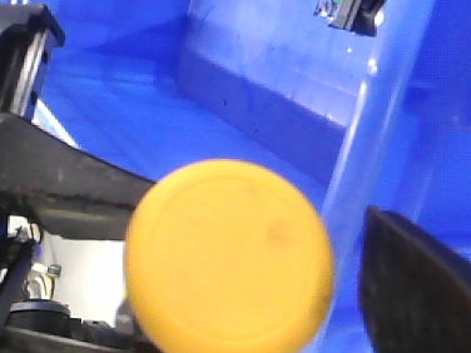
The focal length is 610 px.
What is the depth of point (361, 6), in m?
0.355
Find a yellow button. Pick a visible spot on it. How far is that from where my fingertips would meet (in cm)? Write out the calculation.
Where the fingertips would meet: at (168, 263), depth: about 11.7 cm
Yellow button: at (228, 254), depth: about 10.0 cm
Forward = object depth - fingertip depth = 10.0 - 11.7 = -1.7 cm
Right of the fingertips: about 1.0 cm
Down from the fingertips: about -0.6 cm
Distance = sqrt(forward^2 + right^2 + down^2) = sqrt((-1.7)^2 + 1.0^2 + (-0.6)^2) = 2.1 cm
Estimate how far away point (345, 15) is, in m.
0.361
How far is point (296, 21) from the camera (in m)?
0.437
